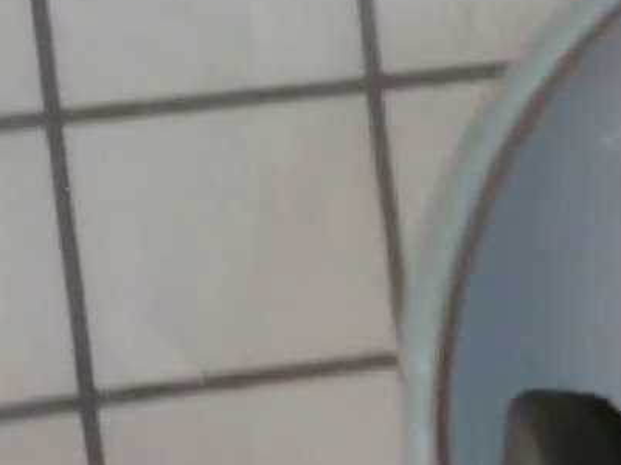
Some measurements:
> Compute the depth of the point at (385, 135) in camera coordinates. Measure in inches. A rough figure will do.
8 in from the camera.
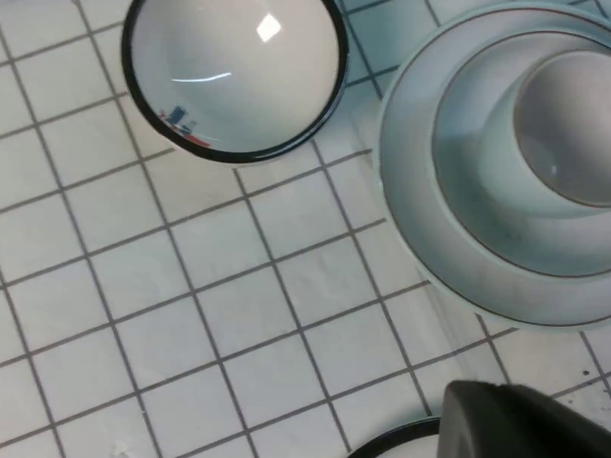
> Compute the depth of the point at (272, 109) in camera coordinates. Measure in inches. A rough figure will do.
14 in from the camera.
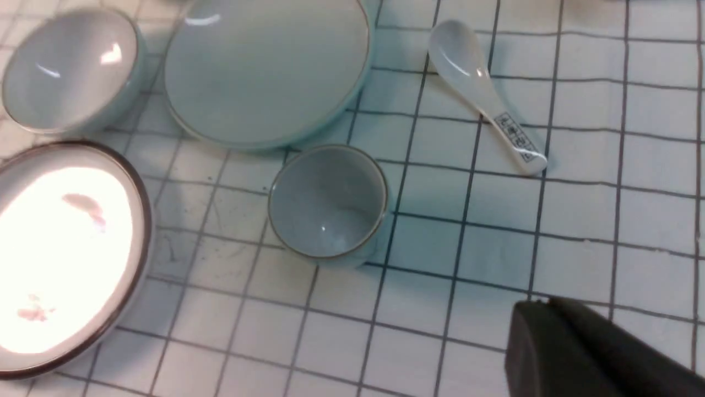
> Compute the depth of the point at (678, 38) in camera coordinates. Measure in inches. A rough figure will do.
14 in from the camera.
